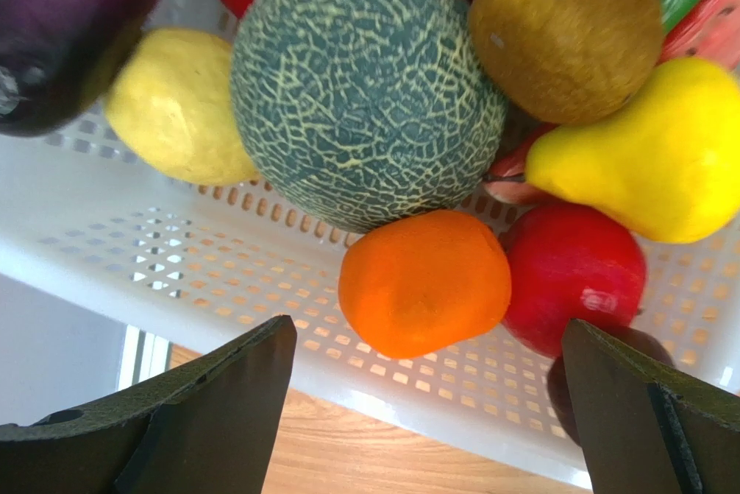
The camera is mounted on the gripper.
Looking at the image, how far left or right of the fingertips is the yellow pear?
Right: 3in.
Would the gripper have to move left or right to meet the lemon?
Left.
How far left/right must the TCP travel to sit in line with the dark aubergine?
Left: 6in.
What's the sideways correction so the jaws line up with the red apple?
Right: 2in.
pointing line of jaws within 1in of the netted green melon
No.
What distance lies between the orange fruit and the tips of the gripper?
Around 1in.
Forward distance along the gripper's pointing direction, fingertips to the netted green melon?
Around 2in.
